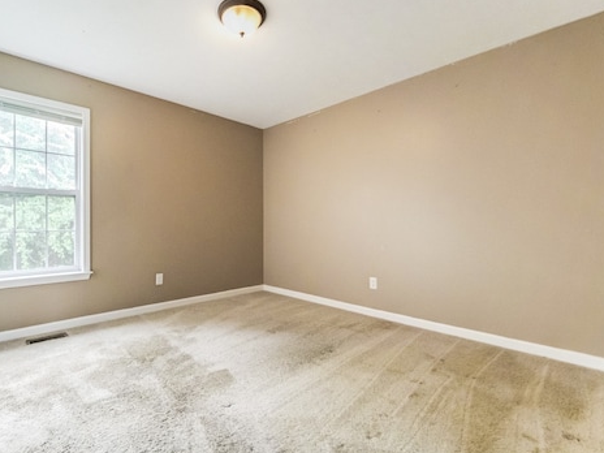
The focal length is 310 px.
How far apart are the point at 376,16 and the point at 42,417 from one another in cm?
303

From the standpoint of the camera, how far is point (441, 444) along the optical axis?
155cm

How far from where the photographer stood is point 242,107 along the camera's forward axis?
11.8 feet

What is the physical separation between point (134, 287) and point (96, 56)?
7.15 ft

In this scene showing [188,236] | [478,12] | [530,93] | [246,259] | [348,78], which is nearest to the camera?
[478,12]

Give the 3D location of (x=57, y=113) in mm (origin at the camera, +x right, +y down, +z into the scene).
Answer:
(-2216, -1021, 2487)

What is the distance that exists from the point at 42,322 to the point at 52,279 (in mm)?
370

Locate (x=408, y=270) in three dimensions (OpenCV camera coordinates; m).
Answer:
(0.96, 0.40, 3.19)

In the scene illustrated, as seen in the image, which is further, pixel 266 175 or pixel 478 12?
pixel 266 175

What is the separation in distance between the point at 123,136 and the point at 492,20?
10.6 ft

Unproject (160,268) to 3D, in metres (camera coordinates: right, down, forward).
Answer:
(-1.57, 0.46, 3.29)

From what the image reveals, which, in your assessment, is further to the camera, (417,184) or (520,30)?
(417,184)

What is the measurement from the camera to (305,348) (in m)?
2.51

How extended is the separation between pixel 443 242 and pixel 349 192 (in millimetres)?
1058

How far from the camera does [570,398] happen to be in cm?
201

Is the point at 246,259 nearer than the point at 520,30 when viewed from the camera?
No

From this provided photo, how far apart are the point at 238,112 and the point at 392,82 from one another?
177 cm

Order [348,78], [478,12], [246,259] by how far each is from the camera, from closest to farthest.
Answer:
1. [478,12]
2. [348,78]
3. [246,259]

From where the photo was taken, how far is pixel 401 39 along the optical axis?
241cm

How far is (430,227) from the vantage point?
3.05m

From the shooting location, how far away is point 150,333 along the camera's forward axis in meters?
2.60

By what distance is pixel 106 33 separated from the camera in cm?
202

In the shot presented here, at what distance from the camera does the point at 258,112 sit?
3795mm
